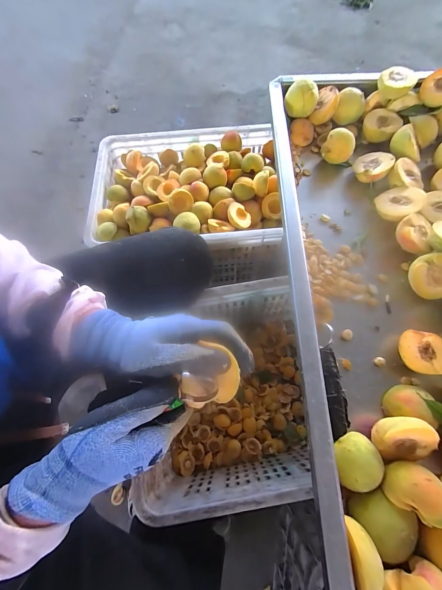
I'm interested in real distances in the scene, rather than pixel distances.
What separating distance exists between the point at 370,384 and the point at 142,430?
277 millimetres

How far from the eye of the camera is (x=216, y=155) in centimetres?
68.7

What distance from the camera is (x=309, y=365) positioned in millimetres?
281

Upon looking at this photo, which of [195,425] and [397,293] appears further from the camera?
[195,425]

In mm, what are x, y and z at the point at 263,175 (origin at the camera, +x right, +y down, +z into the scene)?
(104, -293, 628)

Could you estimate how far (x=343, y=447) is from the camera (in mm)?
263

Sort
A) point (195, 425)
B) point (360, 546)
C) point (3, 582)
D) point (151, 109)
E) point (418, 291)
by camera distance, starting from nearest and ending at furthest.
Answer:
point (3, 582) → point (360, 546) → point (418, 291) → point (195, 425) → point (151, 109)

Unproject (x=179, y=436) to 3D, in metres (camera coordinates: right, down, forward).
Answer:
(-0.096, 0.327, 0.590)

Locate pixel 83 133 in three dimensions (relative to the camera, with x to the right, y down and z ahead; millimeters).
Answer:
(-627, -736, 1168)

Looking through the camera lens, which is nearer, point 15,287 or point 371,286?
point 15,287

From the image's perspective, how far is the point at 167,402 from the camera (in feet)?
0.694

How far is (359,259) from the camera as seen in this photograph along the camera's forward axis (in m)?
0.383

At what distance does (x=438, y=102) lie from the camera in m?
0.434

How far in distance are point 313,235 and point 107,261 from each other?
33.5cm

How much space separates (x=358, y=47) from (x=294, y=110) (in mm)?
1472

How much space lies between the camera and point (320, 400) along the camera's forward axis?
26.6 centimetres

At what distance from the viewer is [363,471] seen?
0.249 metres

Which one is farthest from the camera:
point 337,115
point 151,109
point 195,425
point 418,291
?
point 151,109

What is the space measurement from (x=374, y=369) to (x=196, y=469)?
17.67 inches

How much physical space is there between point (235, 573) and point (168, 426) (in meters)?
0.596

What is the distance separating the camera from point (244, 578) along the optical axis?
549mm

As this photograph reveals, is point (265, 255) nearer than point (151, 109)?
Yes

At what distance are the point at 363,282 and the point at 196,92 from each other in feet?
4.267
